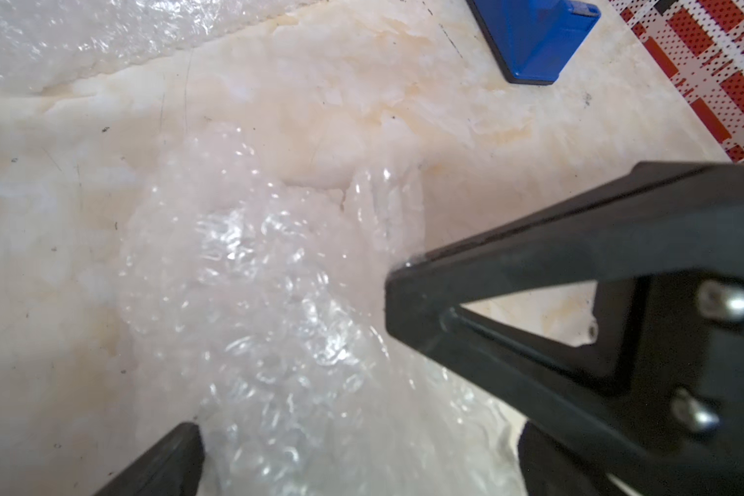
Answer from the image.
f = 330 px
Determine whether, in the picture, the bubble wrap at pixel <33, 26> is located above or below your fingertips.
above
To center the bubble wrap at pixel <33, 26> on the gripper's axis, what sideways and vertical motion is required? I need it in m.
left: 0.14, up: 0.11
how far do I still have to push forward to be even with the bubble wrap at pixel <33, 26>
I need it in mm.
102
